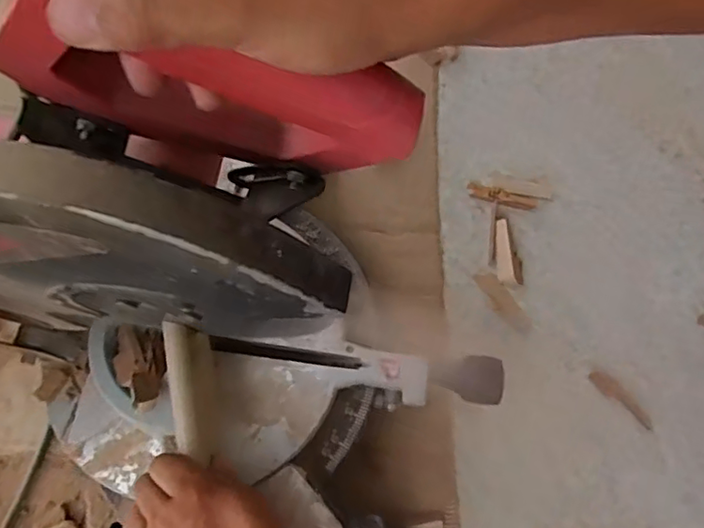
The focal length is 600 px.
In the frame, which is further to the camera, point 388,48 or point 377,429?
point 377,429

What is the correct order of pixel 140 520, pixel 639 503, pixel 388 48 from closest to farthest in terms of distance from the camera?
pixel 388 48, pixel 140 520, pixel 639 503

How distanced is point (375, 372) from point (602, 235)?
288 mm

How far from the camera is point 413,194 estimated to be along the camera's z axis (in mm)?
618

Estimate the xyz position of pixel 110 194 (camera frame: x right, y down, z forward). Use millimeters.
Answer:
(-92, -27, 227)

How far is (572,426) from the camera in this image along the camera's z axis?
54.4cm

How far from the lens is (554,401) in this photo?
1.815ft

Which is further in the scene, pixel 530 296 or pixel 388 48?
pixel 530 296

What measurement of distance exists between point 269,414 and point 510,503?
0.229 metres

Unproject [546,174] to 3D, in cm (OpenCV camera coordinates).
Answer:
(20.7, -9.5, 63.4)

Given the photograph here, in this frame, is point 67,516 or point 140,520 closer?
point 140,520

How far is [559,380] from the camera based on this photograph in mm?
563

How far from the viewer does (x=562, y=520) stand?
519 millimetres

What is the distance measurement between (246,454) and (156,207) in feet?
0.987

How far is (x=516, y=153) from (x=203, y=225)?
1.574 ft

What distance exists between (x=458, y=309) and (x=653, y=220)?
22.5cm

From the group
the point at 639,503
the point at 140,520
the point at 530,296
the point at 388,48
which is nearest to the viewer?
the point at 388,48

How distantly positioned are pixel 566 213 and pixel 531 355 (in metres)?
0.155

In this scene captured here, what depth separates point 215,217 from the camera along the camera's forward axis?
24.5 centimetres

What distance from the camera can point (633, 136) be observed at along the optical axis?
64.2cm

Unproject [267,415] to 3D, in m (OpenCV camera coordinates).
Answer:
(-0.068, 0.123, 0.484)

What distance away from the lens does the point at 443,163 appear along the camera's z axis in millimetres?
642

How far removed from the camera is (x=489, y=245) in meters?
0.608
